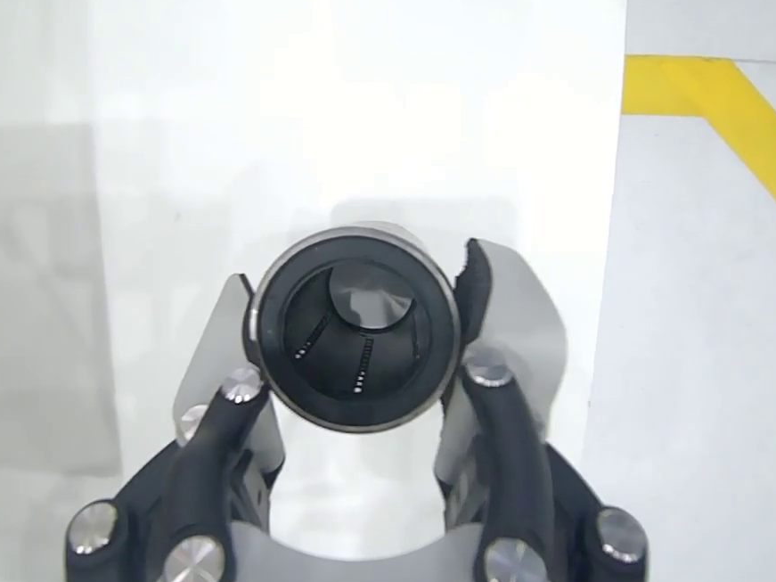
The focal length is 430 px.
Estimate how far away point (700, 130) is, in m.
0.681
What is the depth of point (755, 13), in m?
0.643
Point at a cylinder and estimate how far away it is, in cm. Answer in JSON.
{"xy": [314, 344], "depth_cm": 11.9}
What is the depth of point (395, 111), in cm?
15.7
